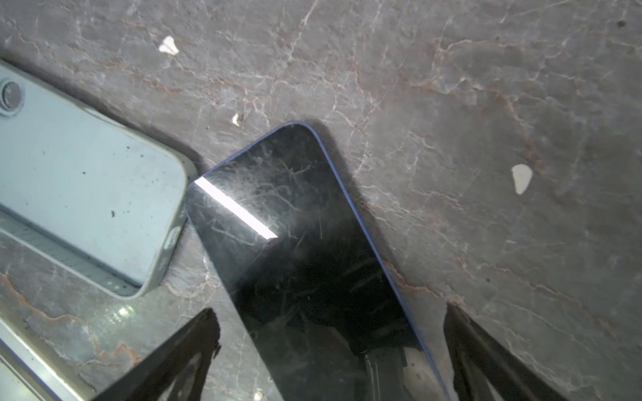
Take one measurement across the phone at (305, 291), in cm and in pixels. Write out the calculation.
Actual size: about 7.0 cm
Edge pixels: (244, 323), (378, 255)
Size in the image = sqrt((378 - 244)^2 + (323 - 255)^2) = 150 px
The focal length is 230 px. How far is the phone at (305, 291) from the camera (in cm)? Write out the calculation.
Distance from the camera = focal length * actual size / size in the image = 230 * 7.0 / 150 = 10.7 cm
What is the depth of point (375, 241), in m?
0.109
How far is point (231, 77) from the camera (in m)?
0.112
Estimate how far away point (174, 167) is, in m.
0.117
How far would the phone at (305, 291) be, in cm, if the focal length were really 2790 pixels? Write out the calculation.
Distance from the camera = focal length * actual size / size in the image = 2790 * 7.0 / 150 = 130.2 cm
